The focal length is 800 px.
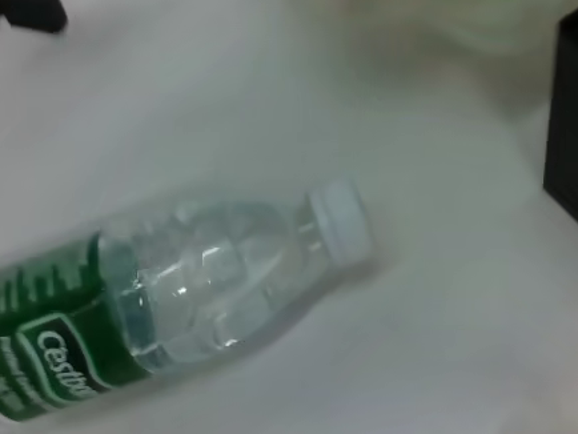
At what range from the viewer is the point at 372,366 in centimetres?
31.3

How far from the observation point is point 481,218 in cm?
32.9

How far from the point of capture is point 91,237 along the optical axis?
31.6 cm

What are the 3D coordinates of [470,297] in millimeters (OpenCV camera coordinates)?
(72, 32, 316)

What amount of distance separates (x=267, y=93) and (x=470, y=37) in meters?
0.099

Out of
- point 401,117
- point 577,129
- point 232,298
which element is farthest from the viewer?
point 401,117

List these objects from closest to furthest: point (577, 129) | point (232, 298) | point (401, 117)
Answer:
point (577, 129)
point (232, 298)
point (401, 117)

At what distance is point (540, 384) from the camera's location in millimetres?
295

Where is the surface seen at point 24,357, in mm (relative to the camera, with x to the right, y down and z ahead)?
(-94, 50, 296)

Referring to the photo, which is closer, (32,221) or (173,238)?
(173,238)

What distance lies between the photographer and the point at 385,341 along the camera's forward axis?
0.317 metres

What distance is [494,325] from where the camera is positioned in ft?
1.012

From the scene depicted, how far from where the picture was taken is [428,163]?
0.347 metres

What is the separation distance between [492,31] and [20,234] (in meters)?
0.237

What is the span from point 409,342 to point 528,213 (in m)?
0.073

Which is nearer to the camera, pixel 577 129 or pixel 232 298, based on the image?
pixel 577 129

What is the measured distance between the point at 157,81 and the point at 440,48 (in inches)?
5.50

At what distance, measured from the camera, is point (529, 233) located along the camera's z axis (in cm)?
32.1

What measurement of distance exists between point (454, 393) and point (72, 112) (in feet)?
0.764

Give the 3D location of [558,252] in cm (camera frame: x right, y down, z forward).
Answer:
(10.7, 1.4, 31.5)

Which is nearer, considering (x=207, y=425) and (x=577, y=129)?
(x=577, y=129)

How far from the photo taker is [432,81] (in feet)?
1.196

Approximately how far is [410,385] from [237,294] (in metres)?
0.074
